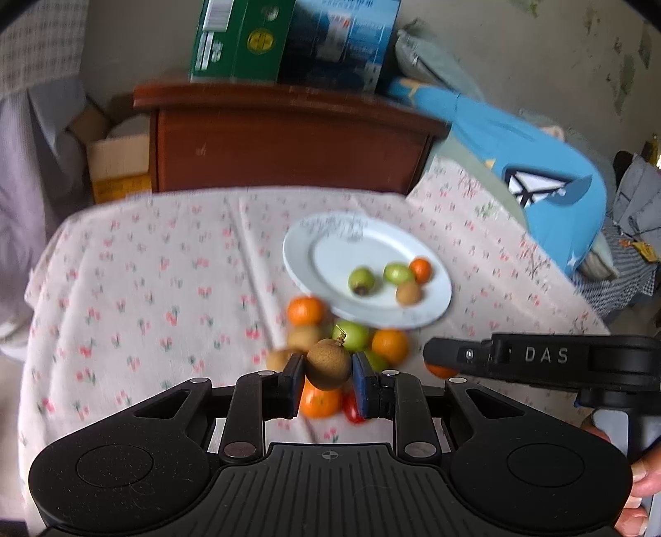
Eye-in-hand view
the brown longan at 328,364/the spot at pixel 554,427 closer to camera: the spot at pixel 554,427
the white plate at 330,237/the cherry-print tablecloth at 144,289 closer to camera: the cherry-print tablecloth
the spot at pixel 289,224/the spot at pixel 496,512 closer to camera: the spot at pixel 496,512
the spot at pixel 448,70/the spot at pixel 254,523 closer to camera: the spot at pixel 254,523
